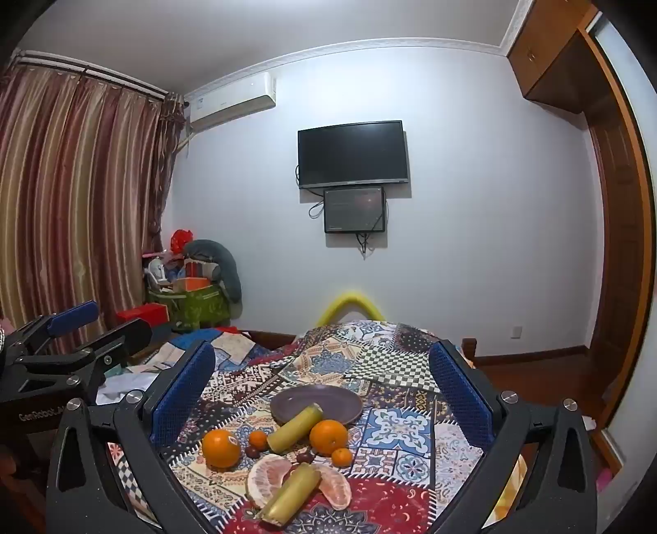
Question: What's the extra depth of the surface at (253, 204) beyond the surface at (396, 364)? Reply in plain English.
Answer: Behind the surface at (396, 364), at a greater camera distance, sits the surface at (253, 204), by 1.17 m.

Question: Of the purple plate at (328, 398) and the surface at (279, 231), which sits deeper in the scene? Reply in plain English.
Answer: Between the purple plate at (328, 398) and the surface at (279, 231), the greater distance from the camera belongs to the surface at (279, 231).

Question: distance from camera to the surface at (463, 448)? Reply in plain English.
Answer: The distance from the camera to the surface at (463, 448) is 0.32 m.

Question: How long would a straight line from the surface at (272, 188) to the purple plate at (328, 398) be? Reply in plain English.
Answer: A string stretched from the surface at (272, 188) to the purple plate at (328, 398) would measure 1.60 m.

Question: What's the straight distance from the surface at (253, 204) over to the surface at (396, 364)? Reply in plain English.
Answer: In the real scene, the surface at (253, 204) and the surface at (396, 364) are separated by 1.58 m, point to point.

